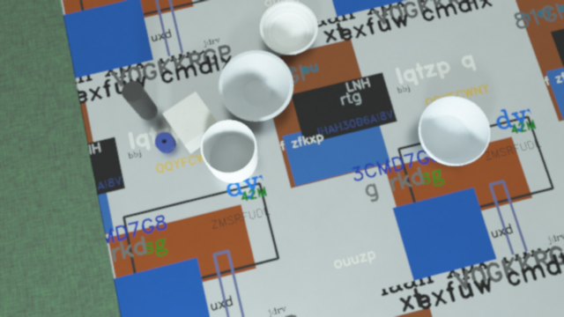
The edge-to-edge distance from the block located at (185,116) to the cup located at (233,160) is 0.005 m.
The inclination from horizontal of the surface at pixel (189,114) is 0°.
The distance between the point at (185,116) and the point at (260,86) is 0.119 m.
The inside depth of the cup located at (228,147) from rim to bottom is 0.068 m.
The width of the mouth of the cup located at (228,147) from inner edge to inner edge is 0.066 m.
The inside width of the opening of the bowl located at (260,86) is 0.090 m.
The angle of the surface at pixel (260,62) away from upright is 38°.
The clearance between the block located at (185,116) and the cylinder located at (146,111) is 0.023 m.
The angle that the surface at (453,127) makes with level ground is 0°.
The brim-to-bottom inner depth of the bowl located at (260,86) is 0.034 m.
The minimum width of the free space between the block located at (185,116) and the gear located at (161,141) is 0.006 m.
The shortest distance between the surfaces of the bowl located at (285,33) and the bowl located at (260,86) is 0.017 m.
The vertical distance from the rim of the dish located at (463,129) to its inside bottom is 0.036 m.
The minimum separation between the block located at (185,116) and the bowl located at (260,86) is 0.021 m.
